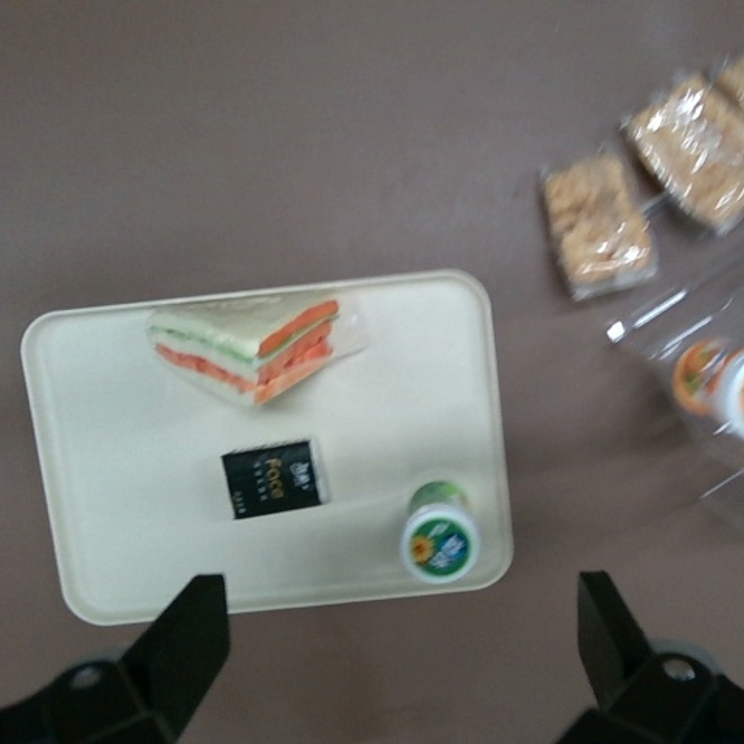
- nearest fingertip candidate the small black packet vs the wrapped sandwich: The wrapped sandwich
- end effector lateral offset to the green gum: Right 0.004 metres
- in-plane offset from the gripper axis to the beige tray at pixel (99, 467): Left 0.285 metres and down 0.071 metres
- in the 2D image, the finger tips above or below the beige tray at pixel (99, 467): Below
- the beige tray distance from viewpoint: 0.502 metres
